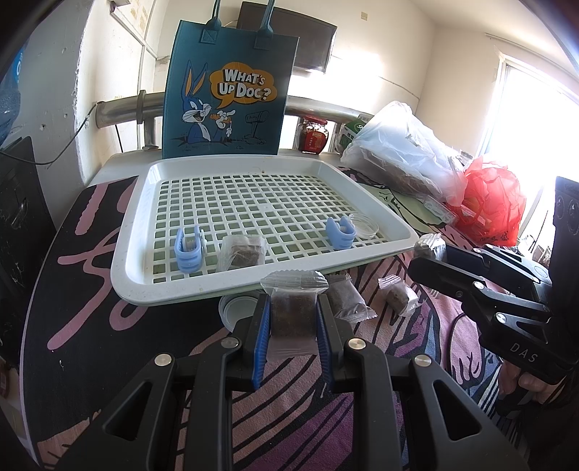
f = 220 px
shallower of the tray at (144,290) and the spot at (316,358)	tray at (144,290)
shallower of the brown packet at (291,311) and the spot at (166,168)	brown packet at (291,311)
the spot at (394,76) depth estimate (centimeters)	158
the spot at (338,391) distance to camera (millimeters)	64
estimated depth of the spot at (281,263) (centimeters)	16
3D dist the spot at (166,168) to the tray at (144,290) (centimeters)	23
